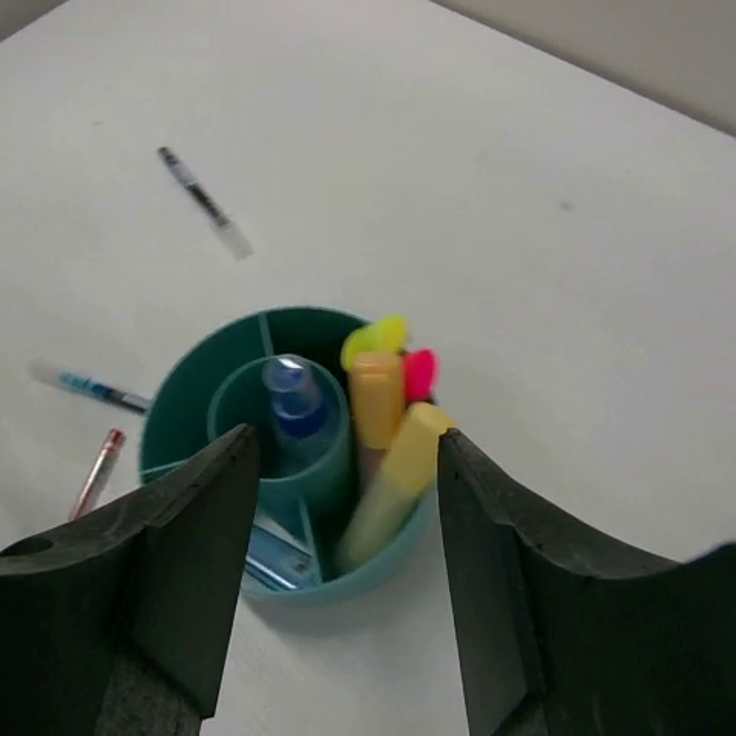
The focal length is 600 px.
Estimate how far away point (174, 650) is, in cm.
8.8
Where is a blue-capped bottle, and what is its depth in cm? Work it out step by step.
Position in the image: (305, 417)
Edge pixels: (274, 416), (329, 404)
Apparent span = sqrt((329 - 274)**2 + (416 - 404)**2) = 56 px
Real span ~ 2.5 cm
Depth = focal length * real span / apparent span = 600 * 2.5 / 56 = 26.8 cm
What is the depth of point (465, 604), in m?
0.103
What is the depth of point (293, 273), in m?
0.453
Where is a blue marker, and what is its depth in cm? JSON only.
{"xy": [40, 371], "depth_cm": 43.0}
